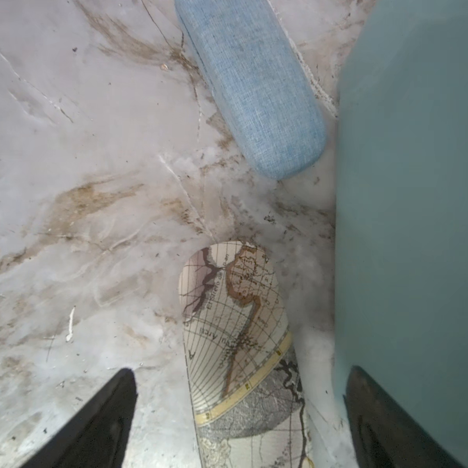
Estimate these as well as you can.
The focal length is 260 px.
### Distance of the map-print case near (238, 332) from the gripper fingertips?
Around 0.05 m.

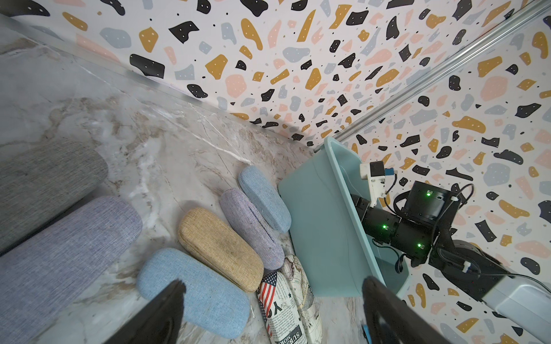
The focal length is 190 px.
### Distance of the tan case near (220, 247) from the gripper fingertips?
Around 0.21 m.

